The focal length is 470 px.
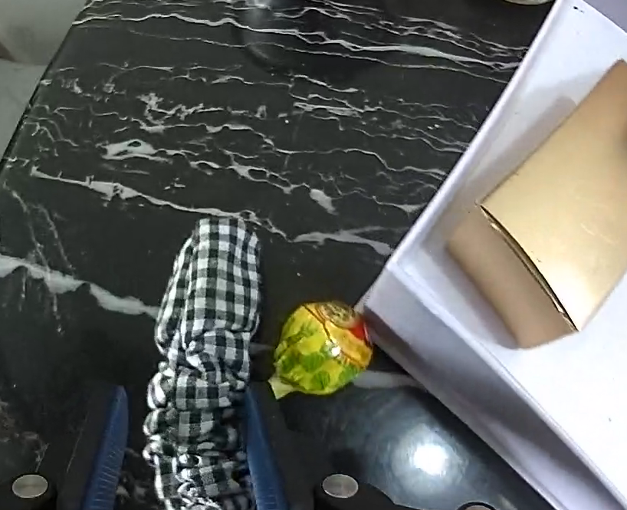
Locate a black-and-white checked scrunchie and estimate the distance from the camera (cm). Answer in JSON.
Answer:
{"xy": [207, 361], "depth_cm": 10.6}

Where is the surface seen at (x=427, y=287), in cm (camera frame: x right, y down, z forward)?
(3.8, 1.0, 15.1)

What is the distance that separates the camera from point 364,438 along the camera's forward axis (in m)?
0.140

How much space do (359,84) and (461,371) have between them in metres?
0.121

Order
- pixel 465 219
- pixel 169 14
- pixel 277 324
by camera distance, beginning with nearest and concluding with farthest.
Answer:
pixel 465 219 < pixel 277 324 < pixel 169 14

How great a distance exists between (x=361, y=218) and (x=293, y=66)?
7.2cm

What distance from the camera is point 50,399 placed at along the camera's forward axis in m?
0.141

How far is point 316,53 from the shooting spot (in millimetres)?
187

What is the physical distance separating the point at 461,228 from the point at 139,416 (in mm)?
116

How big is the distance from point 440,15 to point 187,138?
0.131m

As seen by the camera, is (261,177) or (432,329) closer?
(432,329)

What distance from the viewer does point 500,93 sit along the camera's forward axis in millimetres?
182

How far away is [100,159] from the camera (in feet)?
0.560

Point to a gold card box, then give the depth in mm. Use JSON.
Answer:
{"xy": [579, 223], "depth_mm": 119}

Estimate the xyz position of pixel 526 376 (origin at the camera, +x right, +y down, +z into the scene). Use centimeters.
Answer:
(7.3, 3.8, 14.3)

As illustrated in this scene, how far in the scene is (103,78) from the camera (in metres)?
0.184

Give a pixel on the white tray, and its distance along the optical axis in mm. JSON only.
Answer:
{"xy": [448, 238], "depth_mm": 145}

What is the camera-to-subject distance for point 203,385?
0.103 m

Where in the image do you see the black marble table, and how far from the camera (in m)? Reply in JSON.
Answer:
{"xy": [234, 116], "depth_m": 0.176}

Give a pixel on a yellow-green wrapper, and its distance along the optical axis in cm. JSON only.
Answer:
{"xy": [322, 350], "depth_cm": 12.6}

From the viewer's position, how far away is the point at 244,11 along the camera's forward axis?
19.6 cm
